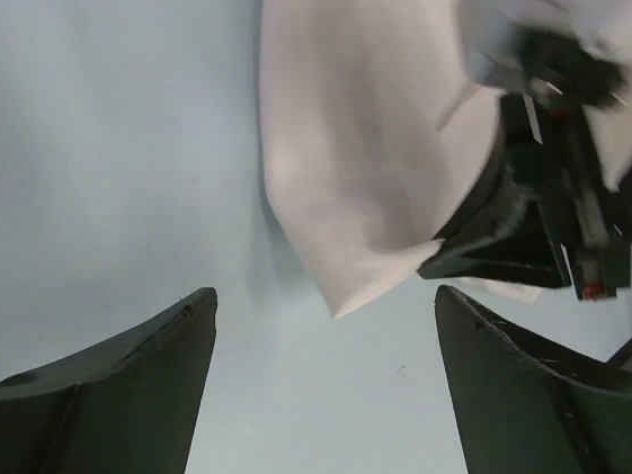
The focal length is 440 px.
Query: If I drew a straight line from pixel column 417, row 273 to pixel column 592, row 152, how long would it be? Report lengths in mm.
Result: Roughly 129 mm.
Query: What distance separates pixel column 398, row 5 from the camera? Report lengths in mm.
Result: Pixel column 398, row 5 sits about 285 mm away.
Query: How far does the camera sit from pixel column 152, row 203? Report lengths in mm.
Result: Maybe 199 mm.
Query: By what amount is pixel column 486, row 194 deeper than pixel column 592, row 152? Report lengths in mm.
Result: I'd say 53 mm.
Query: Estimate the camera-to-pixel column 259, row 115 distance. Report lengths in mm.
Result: Its depth is about 230 mm.
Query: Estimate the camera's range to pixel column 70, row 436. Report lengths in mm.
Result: I'd say 66 mm.
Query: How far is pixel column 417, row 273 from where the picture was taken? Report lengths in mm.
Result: Approximately 264 mm.
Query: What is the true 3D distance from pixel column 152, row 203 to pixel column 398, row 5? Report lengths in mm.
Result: About 204 mm.
